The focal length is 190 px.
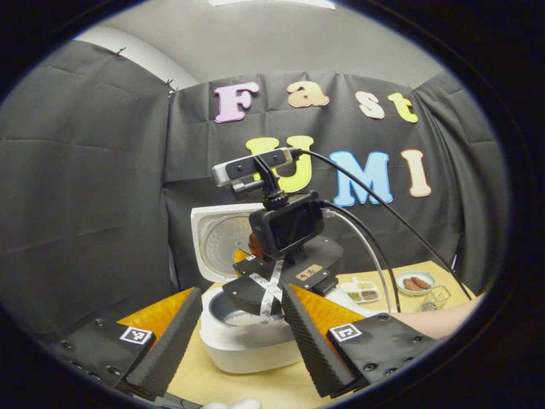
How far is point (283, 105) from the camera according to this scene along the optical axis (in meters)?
0.944

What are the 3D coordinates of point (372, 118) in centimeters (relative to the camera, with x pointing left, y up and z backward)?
(-66.2, 60.4, -90.1)

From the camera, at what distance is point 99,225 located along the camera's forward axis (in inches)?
19.19

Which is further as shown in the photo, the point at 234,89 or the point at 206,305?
the point at 234,89

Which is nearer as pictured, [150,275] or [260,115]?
[150,275]

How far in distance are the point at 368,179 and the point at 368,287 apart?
2.075 feet

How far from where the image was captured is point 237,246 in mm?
498

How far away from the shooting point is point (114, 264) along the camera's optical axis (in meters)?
0.529

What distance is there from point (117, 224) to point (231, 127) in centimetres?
85.5

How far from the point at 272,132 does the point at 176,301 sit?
101.0 cm

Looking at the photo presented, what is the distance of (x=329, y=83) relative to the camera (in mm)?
907

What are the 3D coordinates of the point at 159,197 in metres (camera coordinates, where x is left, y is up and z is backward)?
(0.630, 0.045, -0.878)

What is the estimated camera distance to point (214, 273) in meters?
0.492

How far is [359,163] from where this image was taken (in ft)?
3.019

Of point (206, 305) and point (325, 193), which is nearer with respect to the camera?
point (206, 305)

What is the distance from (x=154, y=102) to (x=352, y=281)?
1627mm

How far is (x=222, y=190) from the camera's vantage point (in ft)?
3.100
